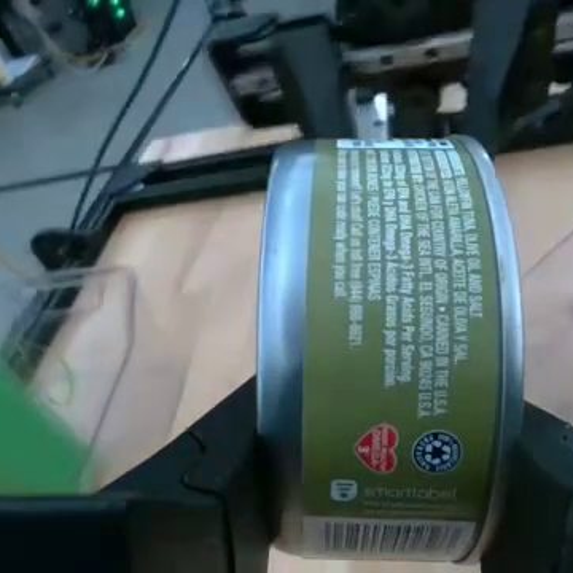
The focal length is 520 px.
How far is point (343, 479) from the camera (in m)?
0.074
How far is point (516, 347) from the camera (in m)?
0.073
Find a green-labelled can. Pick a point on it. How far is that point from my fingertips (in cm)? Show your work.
Where the fingertips would meet: at (356, 382), depth ≈ 11.0 cm
Green-labelled can: at (387, 343), depth ≈ 7.3 cm
Ahead = object depth − fingertip depth = 7.3 − 11.0 = -3.7 cm
Right of the fingertips ≈ 0.1 cm
Down from the fingertips ≈ -1.2 cm
Distance = √(ahead² + right² + down²) = √((-3.7)² + 0.1² + (-1.2)²) = 3.9 cm
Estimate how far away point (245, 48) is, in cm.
23.6
